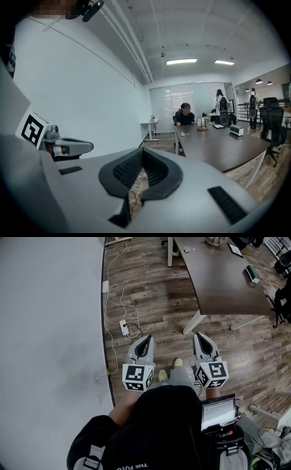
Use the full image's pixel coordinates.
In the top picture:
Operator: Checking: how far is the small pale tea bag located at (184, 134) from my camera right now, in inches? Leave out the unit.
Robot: 30.6
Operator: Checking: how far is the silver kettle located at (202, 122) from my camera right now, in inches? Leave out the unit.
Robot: 32.9
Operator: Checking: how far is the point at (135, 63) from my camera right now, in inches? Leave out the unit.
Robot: 107.6
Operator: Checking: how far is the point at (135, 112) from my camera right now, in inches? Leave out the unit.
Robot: 87.8
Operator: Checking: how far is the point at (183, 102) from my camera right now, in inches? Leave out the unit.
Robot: 124.3
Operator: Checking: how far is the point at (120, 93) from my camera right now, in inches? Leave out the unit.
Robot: 60.6
